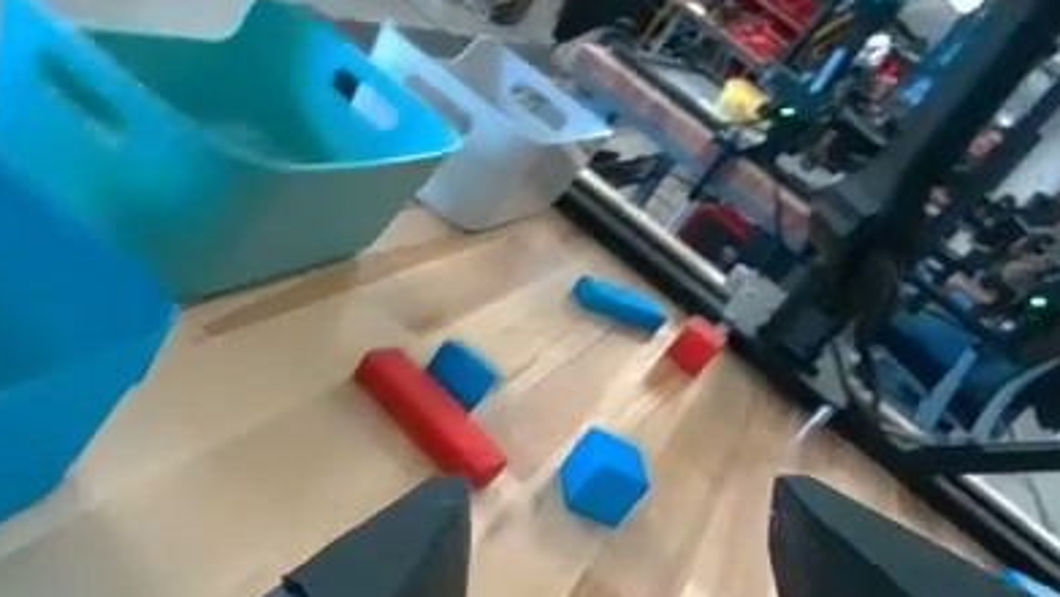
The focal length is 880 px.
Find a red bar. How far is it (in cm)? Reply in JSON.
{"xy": [429, 408], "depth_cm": 37.8}
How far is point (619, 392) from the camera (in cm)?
53.7
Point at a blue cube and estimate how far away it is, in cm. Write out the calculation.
Pixel: (605, 473)
Opposite edges: (583, 519), (624, 436)
Size in pixels = √((624 − 583)² + (519 − 436)²) = 93 px
Real size ≈ 4.3 cm
Distance = focal length × real size / size in pixels = 880 × 4.3 / 93 = 40.7 cm
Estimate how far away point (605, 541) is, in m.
0.404
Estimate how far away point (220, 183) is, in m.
0.315
